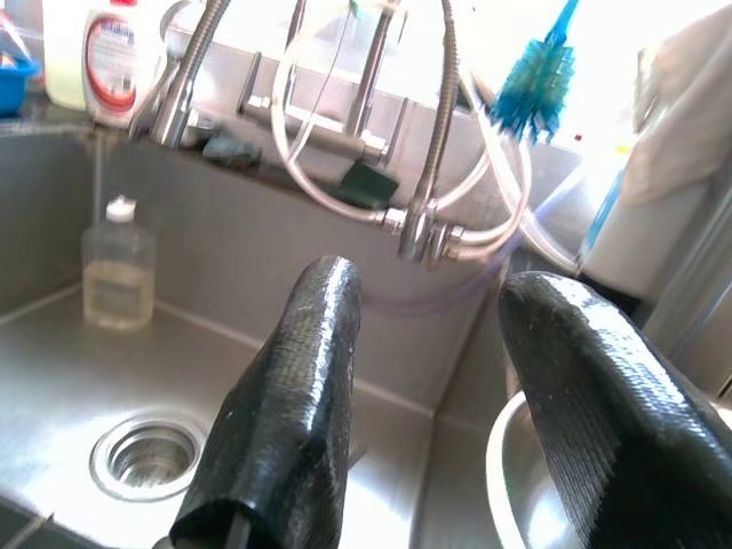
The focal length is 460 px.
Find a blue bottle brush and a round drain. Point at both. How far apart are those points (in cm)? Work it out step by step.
Blue bottle brush: at (540, 80), depth ≈ 34.8 cm
Round drain: at (148, 451), depth ≈ 45.0 cm
Gap across the image ≈ 47.3 cm
Depth gap = 45.0 - 34.8 = 10.2 cm
Total distance = sqrt(gap across the image^2 + depth gap^2) = sqrt(47.3^2 + 10.2^2) = 48.4 cm
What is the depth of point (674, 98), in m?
0.353
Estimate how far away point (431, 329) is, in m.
0.533
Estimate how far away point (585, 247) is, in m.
0.440
